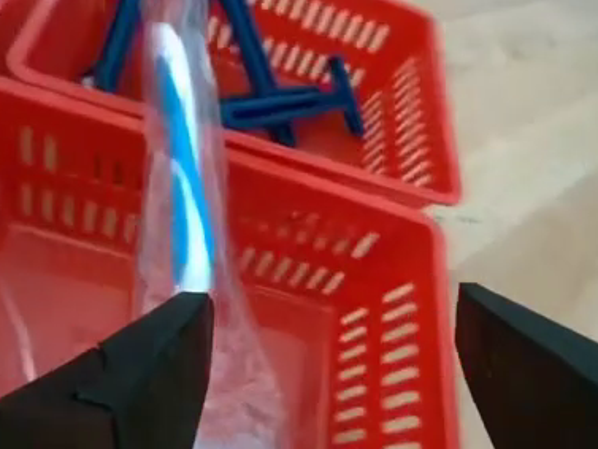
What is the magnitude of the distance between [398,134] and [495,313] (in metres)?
0.149

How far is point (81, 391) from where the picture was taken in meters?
0.062

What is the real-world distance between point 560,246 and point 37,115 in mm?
259

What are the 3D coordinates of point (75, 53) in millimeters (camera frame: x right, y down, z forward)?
(-82, -63, 183)

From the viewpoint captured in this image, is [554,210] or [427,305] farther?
[554,210]

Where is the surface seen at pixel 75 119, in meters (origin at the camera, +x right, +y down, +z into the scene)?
(-0.064, -0.030, 0.144)

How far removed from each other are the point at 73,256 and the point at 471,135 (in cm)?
22.8

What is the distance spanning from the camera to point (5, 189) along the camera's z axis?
0.538 feet

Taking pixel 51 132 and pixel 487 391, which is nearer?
pixel 487 391

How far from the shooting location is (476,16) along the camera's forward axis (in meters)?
0.381

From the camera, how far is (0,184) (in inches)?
6.35

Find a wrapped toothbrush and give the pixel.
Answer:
[183,191]

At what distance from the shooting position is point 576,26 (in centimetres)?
43.6

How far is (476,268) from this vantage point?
249 mm

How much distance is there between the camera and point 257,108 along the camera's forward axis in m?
0.197

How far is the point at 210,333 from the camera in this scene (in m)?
0.099

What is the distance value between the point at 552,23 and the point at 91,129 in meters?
0.408

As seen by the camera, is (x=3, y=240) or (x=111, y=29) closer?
(x=3, y=240)
